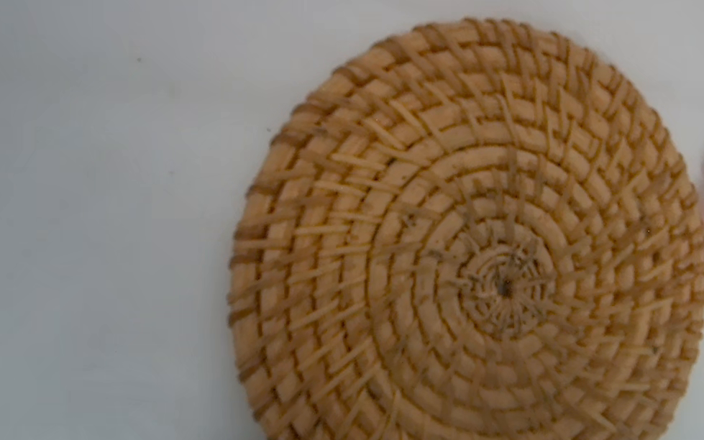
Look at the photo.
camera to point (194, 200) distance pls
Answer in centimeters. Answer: Somewhere near 10.3 cm.
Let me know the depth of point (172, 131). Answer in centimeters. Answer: Close to 10.3 cm.
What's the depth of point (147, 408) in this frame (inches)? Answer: About 4.1 in.
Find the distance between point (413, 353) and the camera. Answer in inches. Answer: About 4.1 in.
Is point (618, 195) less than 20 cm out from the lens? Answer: yep
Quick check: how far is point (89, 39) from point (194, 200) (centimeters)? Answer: Straight line: 3.4 cm.
